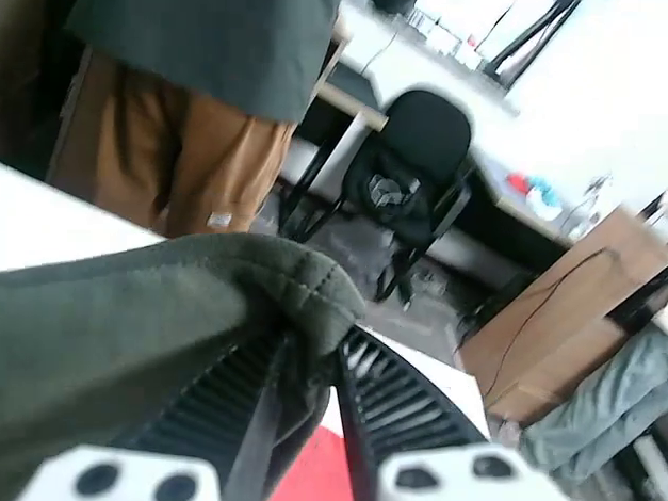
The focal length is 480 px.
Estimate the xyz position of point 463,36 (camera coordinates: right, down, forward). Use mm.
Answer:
(573, -941, 2116)

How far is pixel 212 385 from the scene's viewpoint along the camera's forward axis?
0.101 m

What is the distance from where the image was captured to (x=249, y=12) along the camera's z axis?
81.2 centimetres

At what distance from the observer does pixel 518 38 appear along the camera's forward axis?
6.883 feet

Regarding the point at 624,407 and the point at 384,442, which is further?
the point at 624,407

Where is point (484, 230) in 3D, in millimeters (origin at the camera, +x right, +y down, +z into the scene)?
(779, -102, 2478)

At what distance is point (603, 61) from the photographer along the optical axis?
2.095 m

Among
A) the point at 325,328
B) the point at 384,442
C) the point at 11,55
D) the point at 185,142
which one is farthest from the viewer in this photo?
the point at 11,55

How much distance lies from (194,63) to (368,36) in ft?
4.611

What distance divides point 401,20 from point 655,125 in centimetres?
127.1

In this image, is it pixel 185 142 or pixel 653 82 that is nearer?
pixel 185 142

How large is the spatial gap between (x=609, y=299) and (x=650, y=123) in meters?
1.038

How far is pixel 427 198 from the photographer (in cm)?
210.8

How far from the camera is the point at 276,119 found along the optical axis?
37.47 inches

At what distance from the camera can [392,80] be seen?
85.45 inches

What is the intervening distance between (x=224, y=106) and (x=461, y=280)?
219.4cm

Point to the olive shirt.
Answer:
[151,303]

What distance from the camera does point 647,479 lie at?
2037mm
